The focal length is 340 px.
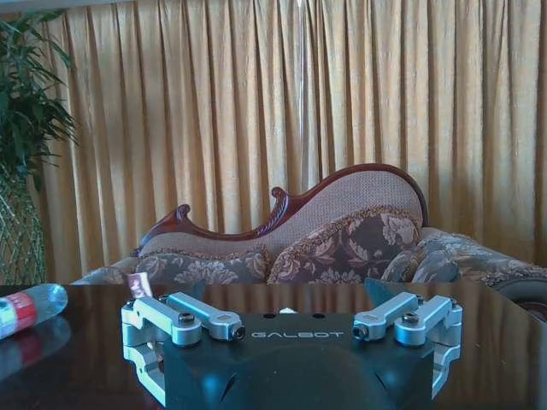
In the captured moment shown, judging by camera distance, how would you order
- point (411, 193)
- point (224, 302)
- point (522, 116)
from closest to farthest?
point (224, 302), point (411, 193), point (522, 116)

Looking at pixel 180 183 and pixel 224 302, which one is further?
pixel 180 183

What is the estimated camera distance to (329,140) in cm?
239.5

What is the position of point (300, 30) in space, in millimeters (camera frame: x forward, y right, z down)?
(2320, 213, -1235)

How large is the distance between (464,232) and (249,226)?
1519 millimetres

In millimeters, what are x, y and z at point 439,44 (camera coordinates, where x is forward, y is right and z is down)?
(2263, 1158, -1109)

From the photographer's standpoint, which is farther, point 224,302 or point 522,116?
point 522,116

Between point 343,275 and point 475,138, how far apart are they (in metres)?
1.51

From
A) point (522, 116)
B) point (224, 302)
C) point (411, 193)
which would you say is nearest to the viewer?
point (224, 302)

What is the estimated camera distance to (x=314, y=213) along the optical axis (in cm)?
184.6

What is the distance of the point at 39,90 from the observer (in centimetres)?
202.1

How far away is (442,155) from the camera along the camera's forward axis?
2.32 meters

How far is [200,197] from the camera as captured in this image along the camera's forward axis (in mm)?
2518

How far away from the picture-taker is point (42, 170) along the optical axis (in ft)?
8.46

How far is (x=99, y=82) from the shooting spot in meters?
2.50

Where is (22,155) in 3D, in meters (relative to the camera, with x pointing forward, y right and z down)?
(1.801, -1.344, -0.279)

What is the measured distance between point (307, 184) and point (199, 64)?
116.7 cm

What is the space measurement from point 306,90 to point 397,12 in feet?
2.64

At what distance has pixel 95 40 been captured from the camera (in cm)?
247.5

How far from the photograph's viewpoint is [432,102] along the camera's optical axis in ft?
7.55

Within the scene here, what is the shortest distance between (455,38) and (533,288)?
1.96 metres

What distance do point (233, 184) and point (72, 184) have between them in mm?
1294
